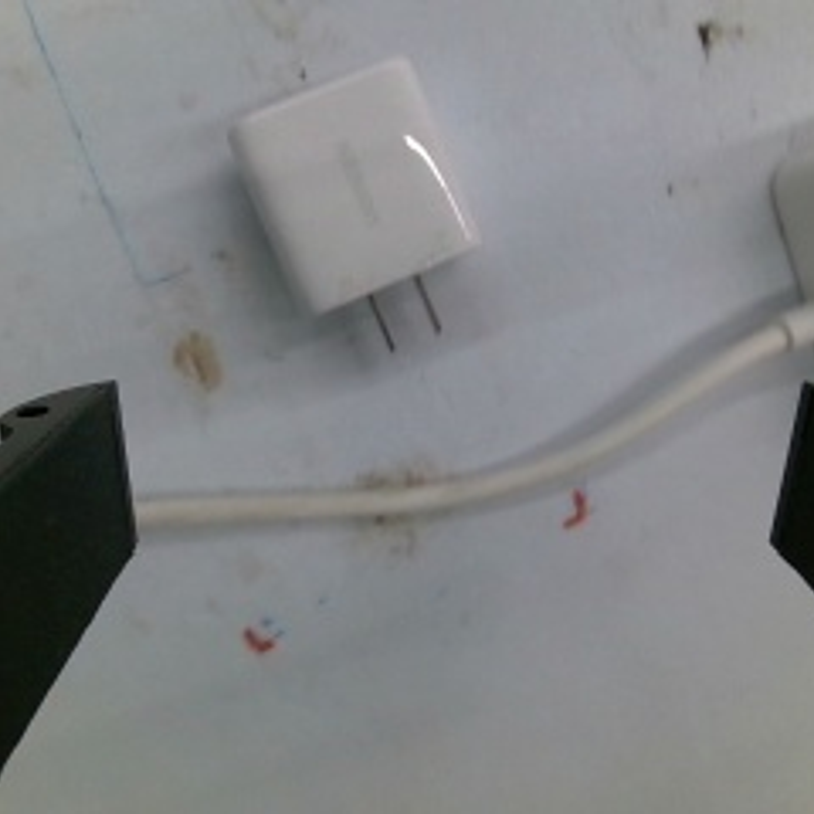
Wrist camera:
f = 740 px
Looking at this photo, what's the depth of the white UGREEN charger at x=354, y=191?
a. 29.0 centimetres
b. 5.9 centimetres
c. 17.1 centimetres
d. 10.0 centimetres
c
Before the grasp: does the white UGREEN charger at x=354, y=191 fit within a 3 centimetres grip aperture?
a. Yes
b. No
b
